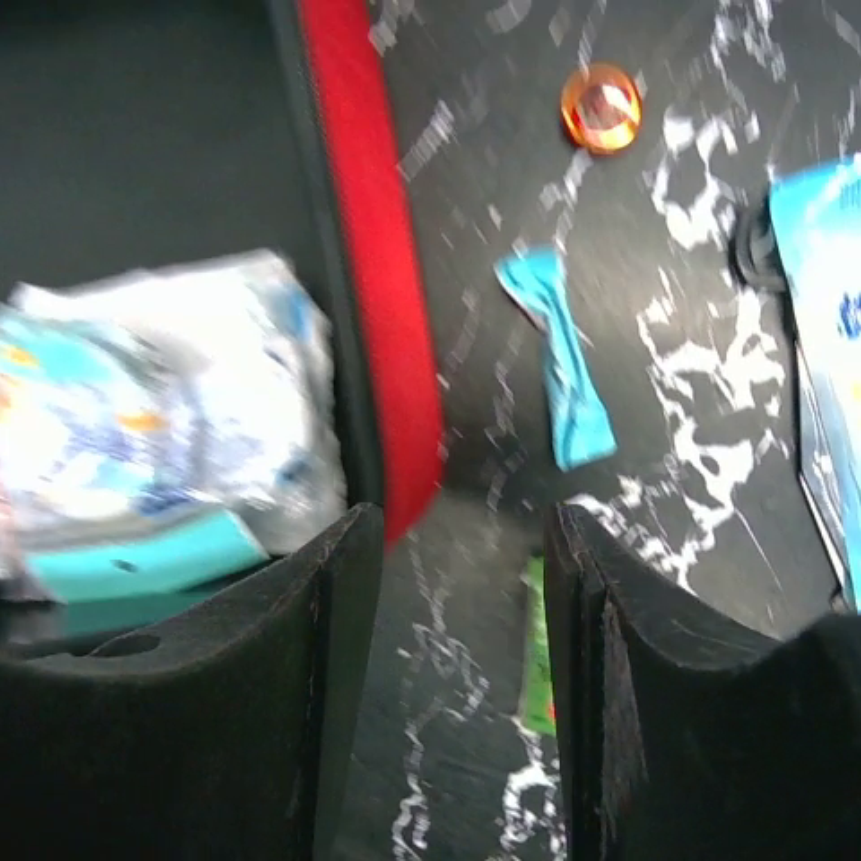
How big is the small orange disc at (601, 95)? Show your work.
True size ≈ 3.1 cm
Edge pixels: (601, 63), (601, 153)
Size in the image = 153 − 63 = 90 px
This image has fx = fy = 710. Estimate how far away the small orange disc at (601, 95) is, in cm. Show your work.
Depth = focal length × true size ÷ size in the image = 710 × 3.1 ÷ 90 = 24.5 cm
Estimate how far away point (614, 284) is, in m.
0.240
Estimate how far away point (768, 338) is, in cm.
23.7
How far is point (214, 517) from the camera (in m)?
0.200
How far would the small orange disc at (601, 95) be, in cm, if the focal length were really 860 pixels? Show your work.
Depth = focal length × true size ÷ size in the image = 860 × 3.1 ÷ 90 = 29.6 cm
